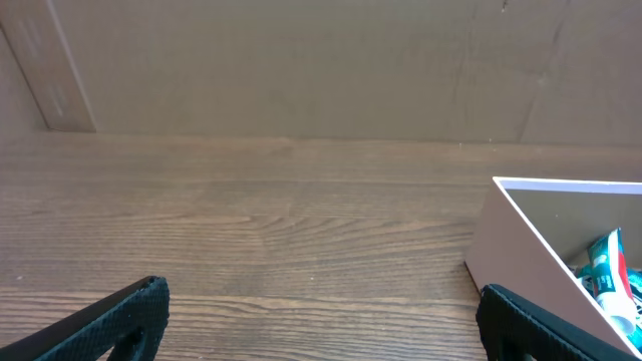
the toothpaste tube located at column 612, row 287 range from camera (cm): 22.6
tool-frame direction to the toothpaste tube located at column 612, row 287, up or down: down
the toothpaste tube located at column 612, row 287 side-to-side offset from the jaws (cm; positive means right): +20.4
